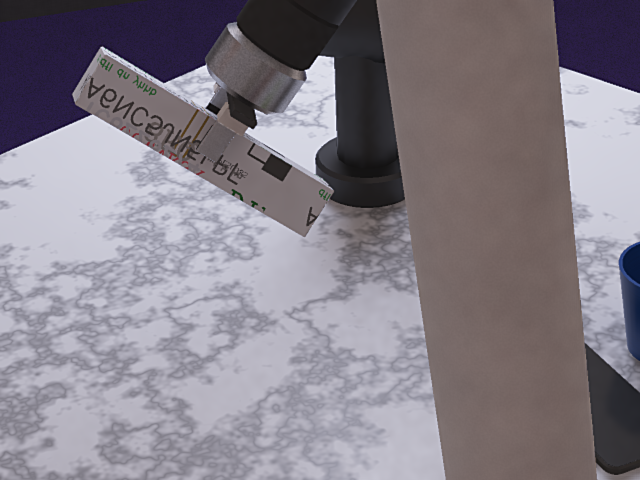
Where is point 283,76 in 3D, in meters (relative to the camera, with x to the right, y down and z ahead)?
(-0.026, -0.115, 1.004)

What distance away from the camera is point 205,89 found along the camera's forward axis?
66.70 inches

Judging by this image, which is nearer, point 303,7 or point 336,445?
point 303,7

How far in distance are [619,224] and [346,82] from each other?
0.303 metres

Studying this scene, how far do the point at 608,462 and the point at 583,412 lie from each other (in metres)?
0.494

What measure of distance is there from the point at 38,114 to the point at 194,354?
8.625ft

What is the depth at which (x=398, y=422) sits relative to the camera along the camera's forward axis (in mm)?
1155

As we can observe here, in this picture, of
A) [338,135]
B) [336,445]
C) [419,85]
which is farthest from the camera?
[338,135]

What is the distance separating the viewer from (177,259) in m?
1.376

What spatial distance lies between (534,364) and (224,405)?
24.37 inches

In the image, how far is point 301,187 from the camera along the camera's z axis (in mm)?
1058

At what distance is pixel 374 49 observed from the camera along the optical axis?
1.362 meters

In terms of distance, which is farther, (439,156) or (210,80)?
(210,80)

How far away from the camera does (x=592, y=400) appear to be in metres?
1.158

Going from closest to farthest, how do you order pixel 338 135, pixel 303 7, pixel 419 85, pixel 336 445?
pixel 419 85
pixel 303 7
pixel 336 445
pixel 338 135

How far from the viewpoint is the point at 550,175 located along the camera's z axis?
56.7cm

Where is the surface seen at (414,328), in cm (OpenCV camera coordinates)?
(8.4, 7.9, 126.6)

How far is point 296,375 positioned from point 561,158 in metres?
0.669

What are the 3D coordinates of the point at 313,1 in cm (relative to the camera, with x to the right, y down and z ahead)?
(-0.4, -16.5, 98.4)

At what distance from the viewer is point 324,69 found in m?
1.730

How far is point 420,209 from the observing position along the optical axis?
580 mm

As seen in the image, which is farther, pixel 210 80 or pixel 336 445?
pixel 210 80

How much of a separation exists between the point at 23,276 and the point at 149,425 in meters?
0.270
